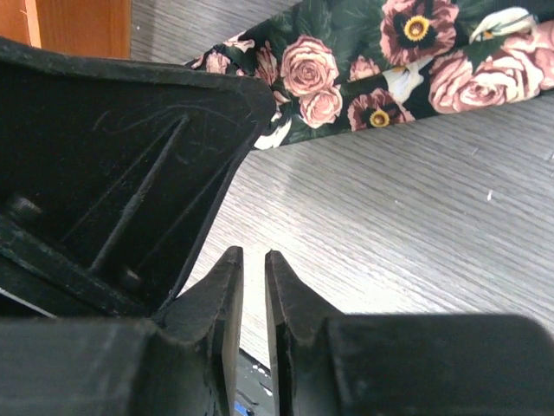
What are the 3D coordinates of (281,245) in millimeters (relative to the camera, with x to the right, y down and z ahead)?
(2, 20, 197)

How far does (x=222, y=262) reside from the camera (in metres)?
0.125

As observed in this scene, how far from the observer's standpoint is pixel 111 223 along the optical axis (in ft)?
0.280

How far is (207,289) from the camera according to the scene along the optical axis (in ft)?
0.320

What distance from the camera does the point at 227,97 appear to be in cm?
10.6

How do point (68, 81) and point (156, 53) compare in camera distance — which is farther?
point (156, 53)

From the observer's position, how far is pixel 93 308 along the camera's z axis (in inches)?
3.04

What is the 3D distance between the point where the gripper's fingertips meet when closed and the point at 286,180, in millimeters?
46

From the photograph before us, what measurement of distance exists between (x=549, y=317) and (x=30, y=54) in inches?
7.04

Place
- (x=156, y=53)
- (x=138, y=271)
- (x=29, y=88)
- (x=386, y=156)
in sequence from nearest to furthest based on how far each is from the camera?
(x=29, y=88)
(x=138, y=271)
(x=386, y=156)
(x=156, y=53)

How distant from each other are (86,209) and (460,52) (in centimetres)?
11.5

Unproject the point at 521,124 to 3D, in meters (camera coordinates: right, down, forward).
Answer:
(0.078, -0.026, 0.122)

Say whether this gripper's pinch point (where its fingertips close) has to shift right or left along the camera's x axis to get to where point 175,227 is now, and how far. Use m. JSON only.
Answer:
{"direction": "left", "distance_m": 0.019}

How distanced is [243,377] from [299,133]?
0.643 feet

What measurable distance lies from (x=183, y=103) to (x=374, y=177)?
0.289 ft

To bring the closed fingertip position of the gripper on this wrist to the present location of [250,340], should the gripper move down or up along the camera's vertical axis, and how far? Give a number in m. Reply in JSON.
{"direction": "down", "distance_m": 0.068}

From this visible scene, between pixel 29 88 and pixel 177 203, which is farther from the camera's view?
pixel 177 203

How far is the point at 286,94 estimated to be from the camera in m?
0.146

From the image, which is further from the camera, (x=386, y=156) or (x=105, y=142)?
(x=386, y=156)

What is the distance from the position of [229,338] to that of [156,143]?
2.02 inches

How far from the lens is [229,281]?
0.342 ft

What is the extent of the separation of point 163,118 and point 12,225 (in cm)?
4.3

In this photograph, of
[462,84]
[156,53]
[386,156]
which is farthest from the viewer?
[156,53]

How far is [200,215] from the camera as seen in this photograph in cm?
10.5

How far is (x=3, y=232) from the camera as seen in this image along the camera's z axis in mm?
60

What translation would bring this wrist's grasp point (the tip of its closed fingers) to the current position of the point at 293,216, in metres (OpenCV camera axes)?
(0.018, -0.016, 0.036)

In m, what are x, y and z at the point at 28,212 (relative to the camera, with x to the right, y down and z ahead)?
(-0.050, 0.001, 0.073)
